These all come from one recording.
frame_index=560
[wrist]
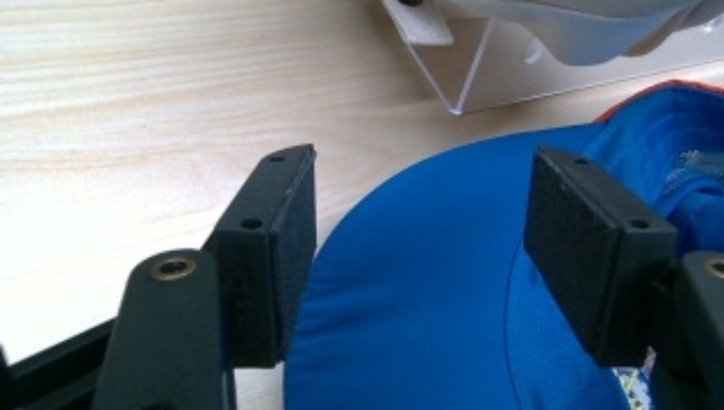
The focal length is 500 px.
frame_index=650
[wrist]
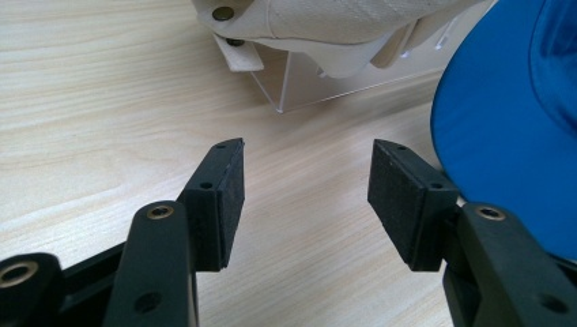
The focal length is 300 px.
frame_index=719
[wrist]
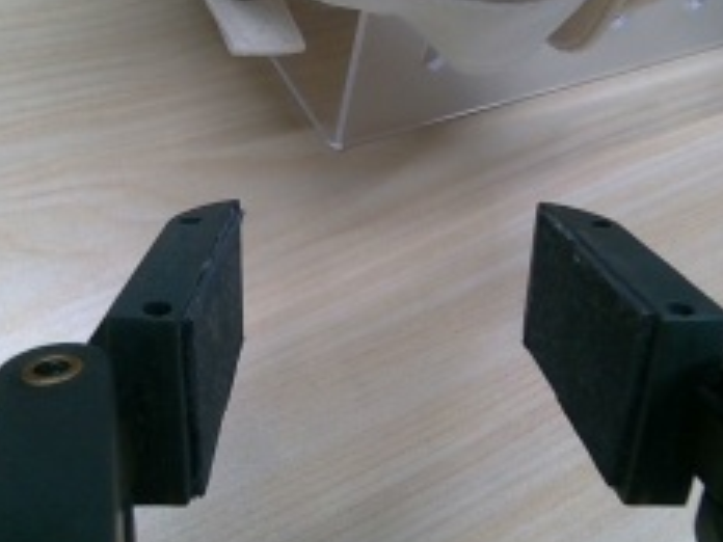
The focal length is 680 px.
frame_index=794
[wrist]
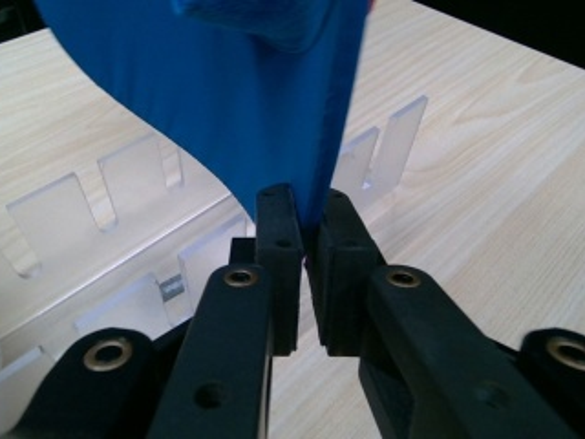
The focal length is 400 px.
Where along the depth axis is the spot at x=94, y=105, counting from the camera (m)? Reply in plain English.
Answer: From where the picture was taken, the spot at x=94, y=105 is about 0.294 metres away.
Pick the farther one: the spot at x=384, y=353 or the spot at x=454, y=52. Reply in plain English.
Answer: As for the spot at x=384, y=353 and the spot at x=454, y=52, the farther away is the spot at x=454, y=52.
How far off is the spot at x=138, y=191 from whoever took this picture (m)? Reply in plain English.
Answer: The distance from the camera to the spot at x=138, y=191 is 0.190 metres.
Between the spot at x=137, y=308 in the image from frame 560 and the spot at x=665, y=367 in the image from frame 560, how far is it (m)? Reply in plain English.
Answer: Between the spot at x=665, y=367 in the image from frame 560 and the spot at x=137, y=308 in the image from frame 560, the distance is 0.075 metres.
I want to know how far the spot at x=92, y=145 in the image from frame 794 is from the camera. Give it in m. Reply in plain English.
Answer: The distance between the lens and the spot at x=92, y=145 in the image from frame 794 is 0.267 metres.
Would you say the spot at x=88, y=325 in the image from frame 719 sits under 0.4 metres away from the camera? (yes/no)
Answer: yes
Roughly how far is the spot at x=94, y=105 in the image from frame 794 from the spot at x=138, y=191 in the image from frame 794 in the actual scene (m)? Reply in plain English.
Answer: A string stretched from the spot at x=94, y=105 in the image from frame 794 to the spot at x=138, y=191 in the image from frame 794 would measure 0.148 metres.
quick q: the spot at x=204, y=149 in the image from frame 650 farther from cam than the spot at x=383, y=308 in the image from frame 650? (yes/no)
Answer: yes
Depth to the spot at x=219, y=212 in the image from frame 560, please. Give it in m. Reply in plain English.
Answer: The spot at x=219, y=212 in the image from frame 560 sits 0.174 metres from the camera.
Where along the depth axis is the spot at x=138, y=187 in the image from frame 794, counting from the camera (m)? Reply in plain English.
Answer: Measured from the camera, the spot at x=138, y=187 in the image from frame 794 is 0.188 metres away.
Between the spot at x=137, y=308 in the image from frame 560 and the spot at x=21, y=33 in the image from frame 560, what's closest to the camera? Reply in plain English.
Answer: The spot at x=137, y=308 in the image from frame 560 and the spot at x=21, y=33 in the image from frame 560 differ in depth, and the closer of them is the spot at x=137, y=308 in the image from frame 560.
